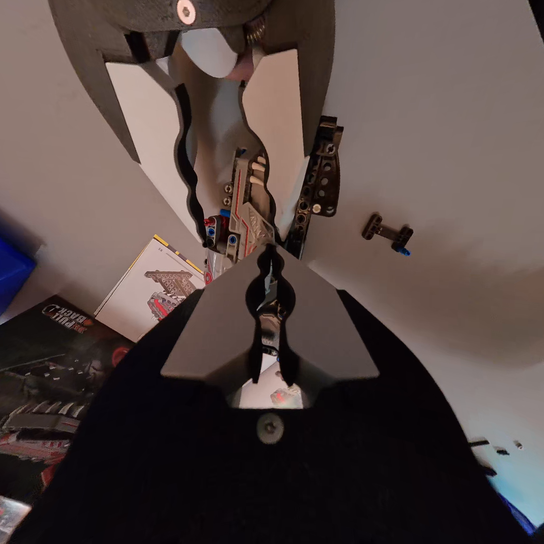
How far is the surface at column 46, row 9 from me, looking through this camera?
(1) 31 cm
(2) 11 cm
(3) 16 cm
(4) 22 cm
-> (3)
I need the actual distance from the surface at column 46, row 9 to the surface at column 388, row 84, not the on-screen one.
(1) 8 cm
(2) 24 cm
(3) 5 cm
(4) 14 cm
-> (2)
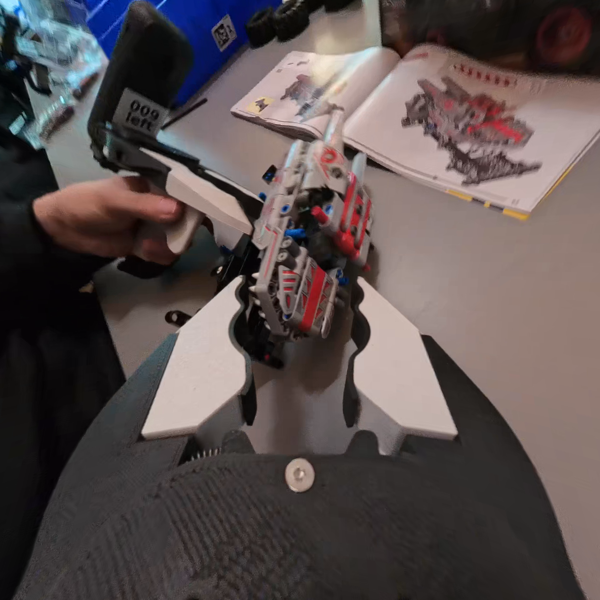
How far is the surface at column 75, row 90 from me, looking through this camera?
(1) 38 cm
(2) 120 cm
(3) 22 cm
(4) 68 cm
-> (4)
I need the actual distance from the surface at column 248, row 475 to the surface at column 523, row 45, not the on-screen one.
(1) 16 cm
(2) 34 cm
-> (2)
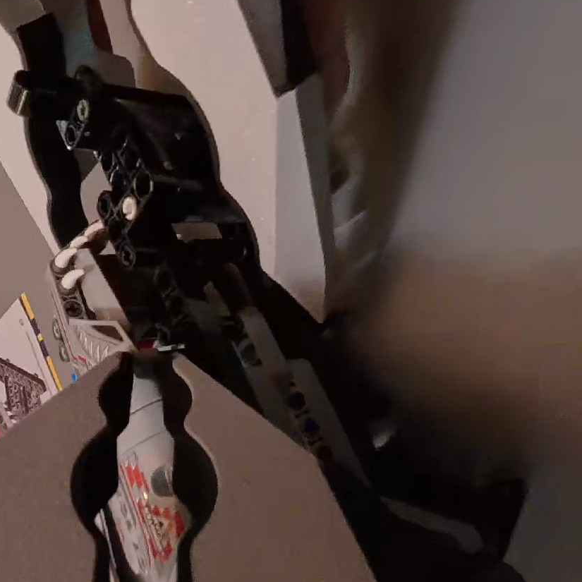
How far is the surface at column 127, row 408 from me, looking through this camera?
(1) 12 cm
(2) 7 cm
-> (1)
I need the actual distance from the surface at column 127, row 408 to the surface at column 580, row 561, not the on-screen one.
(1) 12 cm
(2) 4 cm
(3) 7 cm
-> (1)
